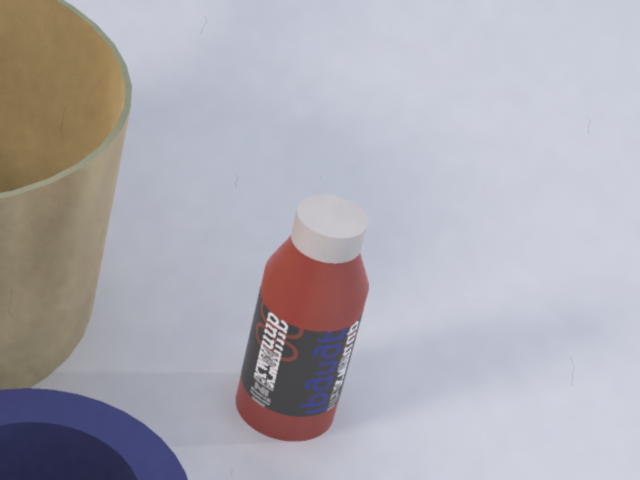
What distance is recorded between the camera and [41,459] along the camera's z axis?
678 millimetres

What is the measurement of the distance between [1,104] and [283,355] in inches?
8.29

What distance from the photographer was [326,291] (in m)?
0.711

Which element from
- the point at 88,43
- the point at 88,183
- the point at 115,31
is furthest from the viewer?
the point at 115,31

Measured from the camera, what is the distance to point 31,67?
81.8cm

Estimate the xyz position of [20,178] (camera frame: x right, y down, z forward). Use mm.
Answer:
(-148, -30, 853)

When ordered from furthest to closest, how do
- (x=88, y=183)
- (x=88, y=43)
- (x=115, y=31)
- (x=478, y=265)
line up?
(x=115, y=31) → (x=478, y=265) → (x=88, y=43) → (x=88, y=183)

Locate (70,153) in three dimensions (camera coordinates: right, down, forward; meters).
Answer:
(-0.119, -0.041, 0.820)

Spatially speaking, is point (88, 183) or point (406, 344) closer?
point (88, 183)

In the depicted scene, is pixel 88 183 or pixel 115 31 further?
pixel 115 31

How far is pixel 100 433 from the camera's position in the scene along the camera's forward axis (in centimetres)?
66.8

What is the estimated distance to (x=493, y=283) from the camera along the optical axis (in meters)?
0.880

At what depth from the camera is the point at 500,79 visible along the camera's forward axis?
1051 mm

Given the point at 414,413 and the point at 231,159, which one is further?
the point at 231,159

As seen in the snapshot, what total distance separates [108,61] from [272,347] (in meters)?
0.152

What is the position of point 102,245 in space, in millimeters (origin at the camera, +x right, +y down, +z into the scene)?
(-96, 2, 764)

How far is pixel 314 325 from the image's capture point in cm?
71.7

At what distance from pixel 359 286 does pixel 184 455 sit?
0.105m

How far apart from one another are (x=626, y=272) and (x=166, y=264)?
0.248m

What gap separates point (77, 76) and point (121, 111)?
0.064m

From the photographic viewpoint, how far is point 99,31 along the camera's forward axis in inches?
30.61

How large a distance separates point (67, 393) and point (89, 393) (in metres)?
0.074

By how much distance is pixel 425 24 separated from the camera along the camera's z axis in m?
1.088
